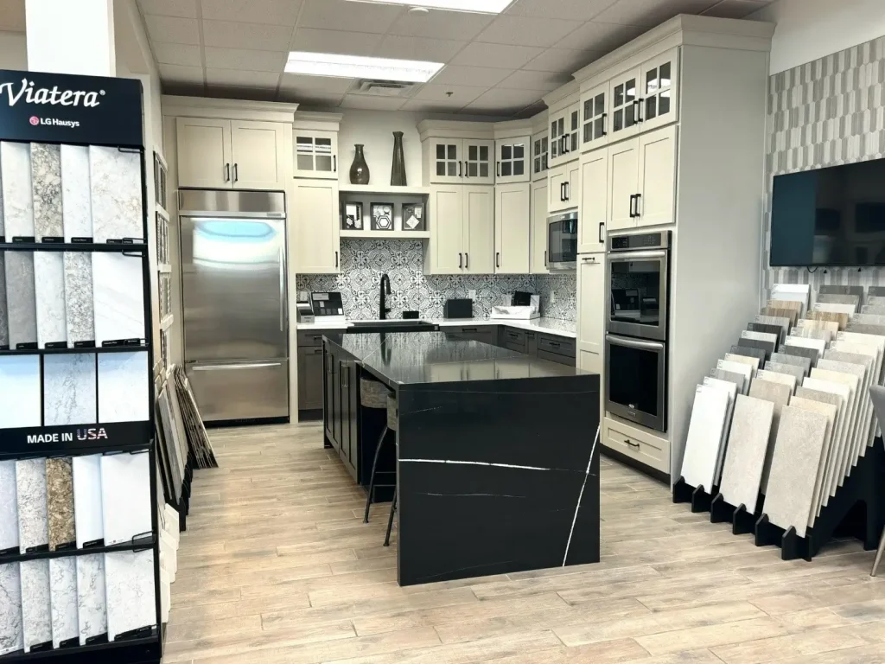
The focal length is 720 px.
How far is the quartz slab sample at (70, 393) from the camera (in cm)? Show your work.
Opposite edges: (67, 351), (67, 425)
Real size ~ 24.2 cm
Size in pixels = 425 - 351 = 74 px
Distance = focal length * real size / size in pixels = 720 * 24.2 / 74 = 235.5 cm
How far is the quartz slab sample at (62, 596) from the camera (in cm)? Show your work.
Opposite edges: (62, 556), (66, 641)
Real size ~ 28.0 cm
Size in pixels = sqrt((66 - 62)**2 + (641 - 556)**2) = 85 px
Distance = focal length * real size / size in pixels = 720 * 28.0 / 85 = 237.2 cm
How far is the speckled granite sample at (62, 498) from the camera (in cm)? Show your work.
Opposite edges: (57, 458), (62, 549)
Real size ~ 29.7 cm
Size in pixels = sqrt((62 - 57)**2 + (549 - 458)**2) = 91 px
Distance = focal length * real size / size in pixels = 720 * 29.7 / 91 = 235.0 cm
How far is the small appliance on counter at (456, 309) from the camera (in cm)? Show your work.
Opposite edges: (443, 308), (473, 308)
Real size ~ 30.1 cm
Size in pixels = 473 - 443 = 30 px
Distance = focal length * real size / size in pixels = 720 * 30.1 / 30 = 722.4 cm
